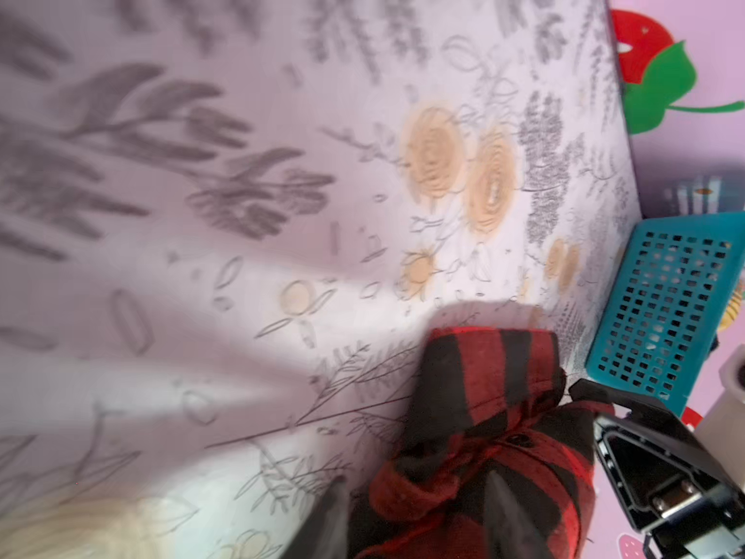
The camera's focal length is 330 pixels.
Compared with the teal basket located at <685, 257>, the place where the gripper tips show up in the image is lower.
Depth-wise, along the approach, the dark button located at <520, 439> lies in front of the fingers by 2.6 inches.
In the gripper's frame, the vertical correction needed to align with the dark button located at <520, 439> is 2.3 inches down.
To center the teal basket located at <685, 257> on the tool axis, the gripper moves 11.5 inches to the right and 1.3 inches down.
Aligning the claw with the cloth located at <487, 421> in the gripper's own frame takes 1.4 inches to the right and 1.5 inches down.
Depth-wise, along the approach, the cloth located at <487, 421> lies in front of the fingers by 2.3 inches.
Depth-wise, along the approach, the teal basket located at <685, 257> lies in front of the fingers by 10.6 inches.
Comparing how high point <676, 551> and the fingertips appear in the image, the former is lower.
